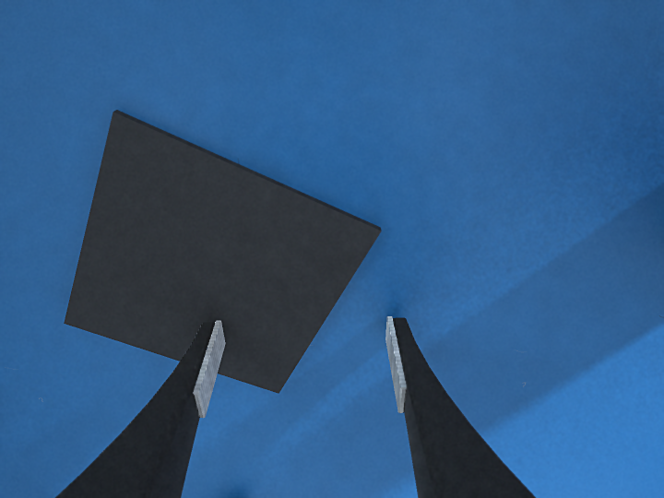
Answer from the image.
[request] Quick one: lateral offset from the jaws to the tile at column 208, row 255? Report lengths in centimeters. A rough figure will do. Don't use digits.
[reply] three centimetres to the left
[request] gripper cam: up or down to line up with the tile at column 208, row 255?
[reply] up
[request] Sideways adjustment for the spot at column 2, row 492? Report lengths in centimeters. A rough figure will do. Don't use digits.
[reply] sixteen centimetres to the left
